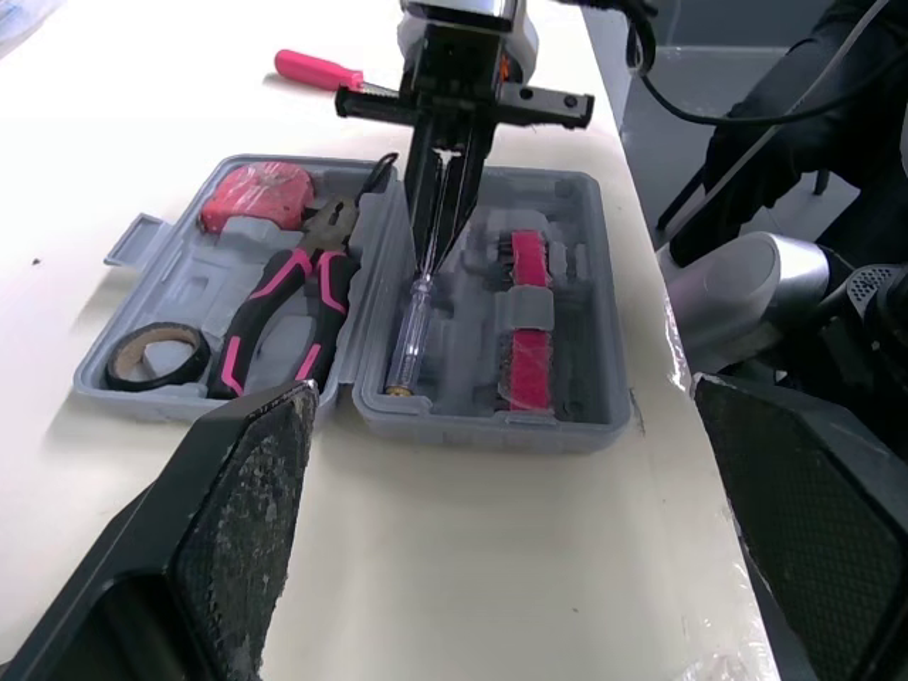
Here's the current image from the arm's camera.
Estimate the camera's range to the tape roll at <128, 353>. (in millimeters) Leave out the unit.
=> 255
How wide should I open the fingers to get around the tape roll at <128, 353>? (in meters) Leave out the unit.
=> 0.048
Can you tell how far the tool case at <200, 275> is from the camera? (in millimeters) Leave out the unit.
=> 298
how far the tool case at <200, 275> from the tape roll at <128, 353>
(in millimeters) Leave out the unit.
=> 61
